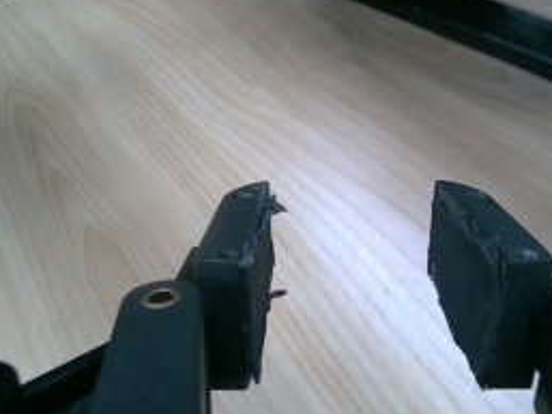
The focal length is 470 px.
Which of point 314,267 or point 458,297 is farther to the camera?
point 314,267

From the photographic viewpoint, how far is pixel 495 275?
0.232ft

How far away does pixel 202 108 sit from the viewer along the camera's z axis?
0.960 feet

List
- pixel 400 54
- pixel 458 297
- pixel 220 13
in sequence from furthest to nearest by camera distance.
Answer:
1. pixel 220 13
2. pixel 400 54
3. pixel 458 297

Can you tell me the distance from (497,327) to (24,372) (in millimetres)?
230

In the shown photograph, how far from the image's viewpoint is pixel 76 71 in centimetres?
35.5

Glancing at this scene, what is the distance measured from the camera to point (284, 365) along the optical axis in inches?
7.69

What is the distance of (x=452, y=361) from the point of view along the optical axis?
0.576ft

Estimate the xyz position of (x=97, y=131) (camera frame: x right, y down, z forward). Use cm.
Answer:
(-11.5, -4.9, 31.1)

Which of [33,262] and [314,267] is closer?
[314,267]

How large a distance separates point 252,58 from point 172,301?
0.257m

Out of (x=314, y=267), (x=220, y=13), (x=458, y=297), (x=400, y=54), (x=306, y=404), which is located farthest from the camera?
(x=220, y=13)

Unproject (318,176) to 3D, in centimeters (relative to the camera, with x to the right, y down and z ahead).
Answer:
(2.2, -1.6, 23.9)

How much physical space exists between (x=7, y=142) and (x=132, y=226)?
0.141m

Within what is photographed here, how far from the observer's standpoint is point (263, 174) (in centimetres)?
25.2

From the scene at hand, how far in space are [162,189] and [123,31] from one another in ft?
0.555

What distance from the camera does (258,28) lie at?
0.319 metres

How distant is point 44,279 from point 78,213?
4.1 cm

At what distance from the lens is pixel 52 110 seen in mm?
337

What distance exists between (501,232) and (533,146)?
163mm

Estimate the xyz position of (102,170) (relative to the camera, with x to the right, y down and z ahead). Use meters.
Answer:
(-0.104, -0.022, 0.290)

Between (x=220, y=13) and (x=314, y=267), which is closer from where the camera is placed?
(x=314, y=267)

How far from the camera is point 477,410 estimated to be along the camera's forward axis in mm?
165
